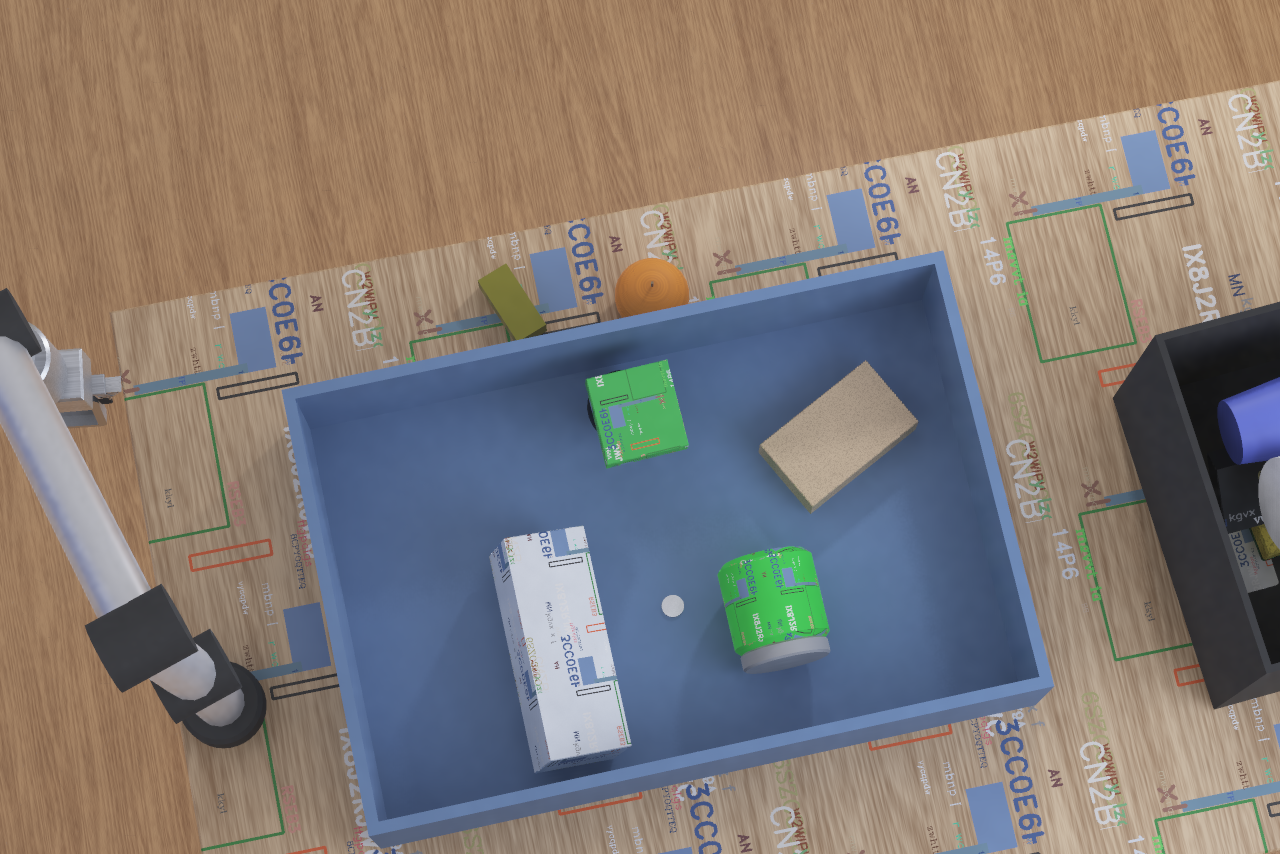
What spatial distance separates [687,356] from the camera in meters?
2.622

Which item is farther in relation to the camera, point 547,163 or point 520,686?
point 547,163

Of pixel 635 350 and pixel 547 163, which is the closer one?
pixel 635 350

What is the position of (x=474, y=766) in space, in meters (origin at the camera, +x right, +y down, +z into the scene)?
(-0.148, 0.304, 2.533)

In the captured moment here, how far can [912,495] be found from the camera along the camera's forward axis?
8.501 feet

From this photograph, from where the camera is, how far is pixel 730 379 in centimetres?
261.7

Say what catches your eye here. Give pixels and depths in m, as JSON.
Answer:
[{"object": "coin", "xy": [672, 606], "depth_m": 2.565}]

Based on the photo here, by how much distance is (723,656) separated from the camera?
8.388 feet

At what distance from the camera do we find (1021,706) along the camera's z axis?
2534mm

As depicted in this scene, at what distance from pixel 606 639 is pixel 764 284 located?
1.249ft

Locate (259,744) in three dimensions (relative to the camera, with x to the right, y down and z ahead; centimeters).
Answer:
(-34.1, 28.5, 254.1)

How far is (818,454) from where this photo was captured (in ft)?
8.419

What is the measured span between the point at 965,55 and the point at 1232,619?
1.296 metres

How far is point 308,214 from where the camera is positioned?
11.417ft

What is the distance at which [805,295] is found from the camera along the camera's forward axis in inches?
99.57

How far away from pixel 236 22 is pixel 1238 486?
5.195 ft

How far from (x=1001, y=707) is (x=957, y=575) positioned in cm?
13.6

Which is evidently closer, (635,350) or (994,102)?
(635,350)
